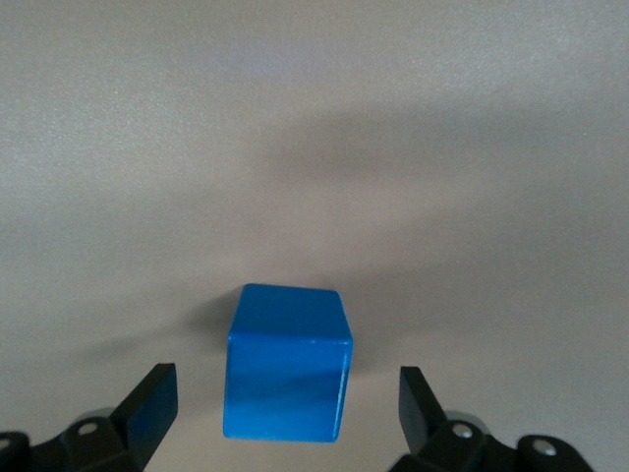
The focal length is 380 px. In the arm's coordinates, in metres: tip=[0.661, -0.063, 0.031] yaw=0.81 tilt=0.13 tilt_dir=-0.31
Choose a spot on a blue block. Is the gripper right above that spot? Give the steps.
Blue block: pixel (289, 341)
Spot straight below the gripper: (291, 376)
Offset right in the picture ~ 0.000 m
Offset up in the picture ~ 0.022 m
Picture right, in the arm's axes = (cos(yaw), sin(yaw)) = (cos(0.81), sin(0.81)) = (0.689, 0.724)
Picture up, in the arm's axes = (-sin(yaw), cos(yaw)) = (-0.724, 0.689)
Move = offset right * picture right + offset up * picture up = 0.000 * (0.689, 0.724) + 0.022 * (-0.724, 0.689) = (-0.016, 0.015) m
New position = tip + move = (0.661, -0.063) + (-0.016, 0.015) = (0.645, -0.048) m
Length of the move = sqrt((-0.016)**2 + 0.015**2) = 0.022 m
Lined up (within 0.02 m)? 0.022 >= 0.02, so no
